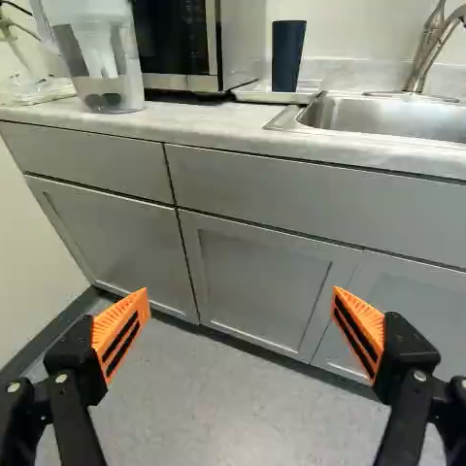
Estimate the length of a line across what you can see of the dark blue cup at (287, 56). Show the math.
Real span ≈ 7.8 cm
Edges: (272, 56), (301, 56)
Apparent span = 301 − 272 = 29 px
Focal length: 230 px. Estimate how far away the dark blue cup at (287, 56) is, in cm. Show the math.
Depth = focal length × real span ÷ apparent span = 230 × 7.8 ÷ 29 = 61.9 cm
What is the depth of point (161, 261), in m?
0.790
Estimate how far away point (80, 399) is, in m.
0.094
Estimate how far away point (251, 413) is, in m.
0.814
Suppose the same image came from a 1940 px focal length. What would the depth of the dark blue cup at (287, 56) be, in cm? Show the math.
Depth = focal length × real span ÷ apparent span = 1940 × 7.8 ÷ 29 = 521.8 cm
